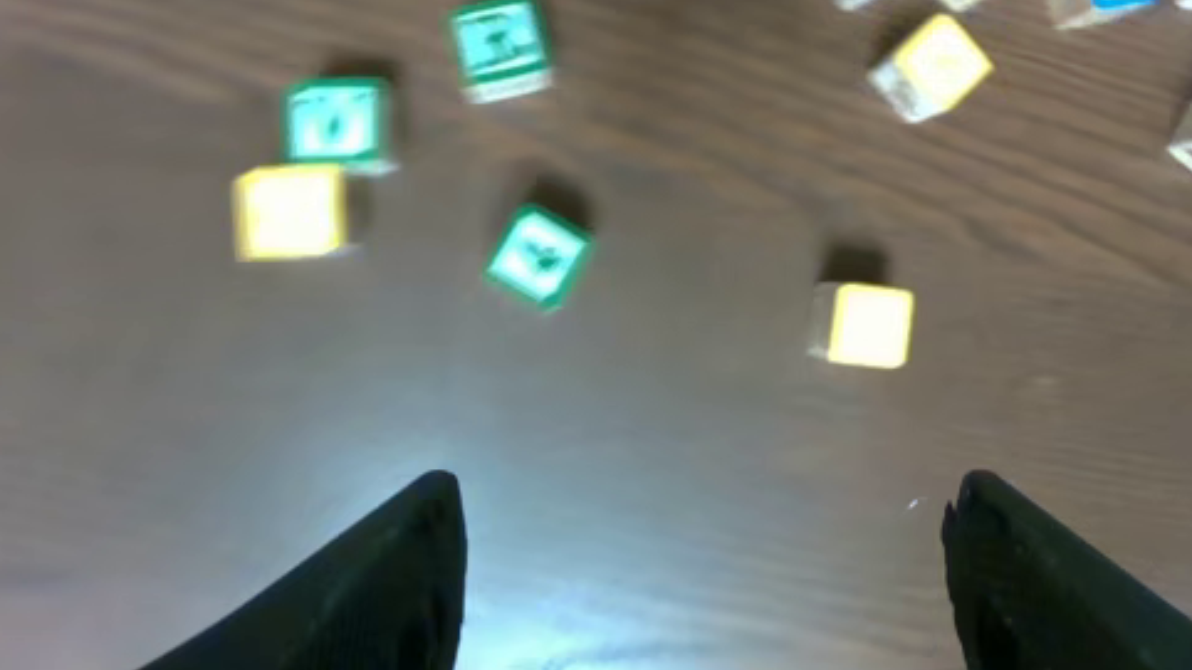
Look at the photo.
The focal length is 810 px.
1. Pulling the yellow-faced cube at (290, 206) to centre it in the picture: is the leading edge its right or left side?
Right
2. Answer false or true: the green-framed cube at (542, 253) is to the right of the yellow-faced cube at (290, 206).
True
